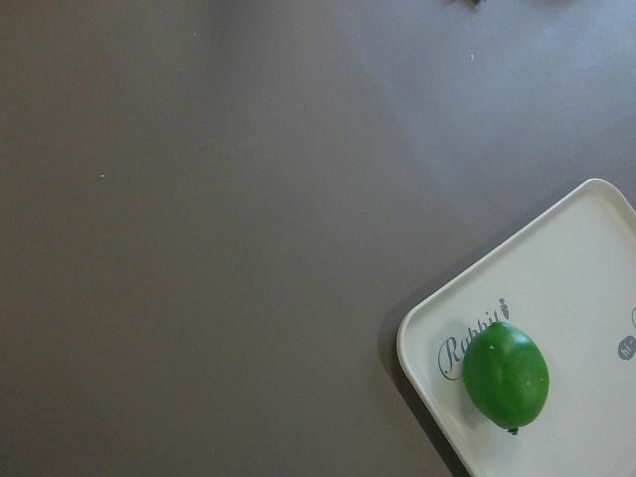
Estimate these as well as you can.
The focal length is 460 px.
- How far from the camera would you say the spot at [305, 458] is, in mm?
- I'd estimate 292 millimeters.
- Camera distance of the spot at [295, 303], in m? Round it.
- About 0.32 meters from the camera.
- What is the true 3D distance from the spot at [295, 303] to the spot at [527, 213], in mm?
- Somewhere around 239 millimeters.
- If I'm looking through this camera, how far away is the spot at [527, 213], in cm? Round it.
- I'd say 42 centimeters.
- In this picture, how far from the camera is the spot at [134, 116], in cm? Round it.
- I'd estimate 33 centimeters.
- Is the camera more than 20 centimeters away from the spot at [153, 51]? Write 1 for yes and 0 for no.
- 1
